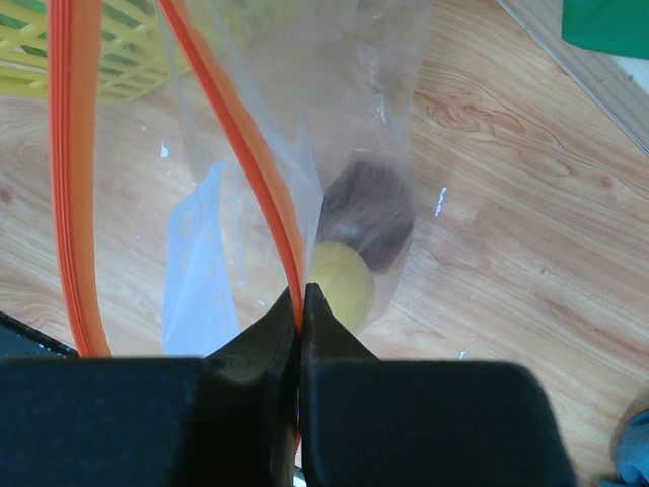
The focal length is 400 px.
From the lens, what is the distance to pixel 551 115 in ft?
1.06

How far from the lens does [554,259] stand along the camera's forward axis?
1.113ft

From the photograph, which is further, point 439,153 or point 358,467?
point 439,153

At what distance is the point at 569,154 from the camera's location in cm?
32.6

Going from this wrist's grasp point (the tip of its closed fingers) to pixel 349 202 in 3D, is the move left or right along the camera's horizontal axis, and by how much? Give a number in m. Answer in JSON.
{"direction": "right", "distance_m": 0.031}

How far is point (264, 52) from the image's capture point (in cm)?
32.6

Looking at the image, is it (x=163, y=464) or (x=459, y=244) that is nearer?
(x=163, y=464)

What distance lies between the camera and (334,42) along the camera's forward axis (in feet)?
1.06

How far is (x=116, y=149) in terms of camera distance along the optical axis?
36.6 cm

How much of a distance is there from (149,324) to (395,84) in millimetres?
321

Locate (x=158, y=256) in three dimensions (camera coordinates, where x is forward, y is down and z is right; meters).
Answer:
(0.376, 0.015, -0.156)

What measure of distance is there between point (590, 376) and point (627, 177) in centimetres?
17.7

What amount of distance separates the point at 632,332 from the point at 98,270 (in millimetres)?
495

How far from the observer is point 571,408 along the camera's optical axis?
0.36m

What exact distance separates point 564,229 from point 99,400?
1.243 ft

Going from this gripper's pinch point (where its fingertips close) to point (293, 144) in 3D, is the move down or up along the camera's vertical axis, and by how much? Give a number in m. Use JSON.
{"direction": "up", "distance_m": 0.102}

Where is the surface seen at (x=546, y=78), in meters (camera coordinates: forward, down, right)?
(0.320, -0.133, 0.184)

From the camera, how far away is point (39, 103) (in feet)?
1.21

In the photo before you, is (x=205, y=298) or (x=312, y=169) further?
(x=205, y=298)

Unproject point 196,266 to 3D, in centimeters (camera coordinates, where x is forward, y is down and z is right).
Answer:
(37.4, 2.4, -11.9)

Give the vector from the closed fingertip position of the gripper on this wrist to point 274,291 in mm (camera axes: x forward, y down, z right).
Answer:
(220, 28, -38)

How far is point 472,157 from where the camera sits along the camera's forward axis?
33.5 centimetres

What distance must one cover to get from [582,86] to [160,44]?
1.065 feet

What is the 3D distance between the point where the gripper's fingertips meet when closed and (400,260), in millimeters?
218

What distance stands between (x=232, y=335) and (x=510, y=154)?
29.9cm
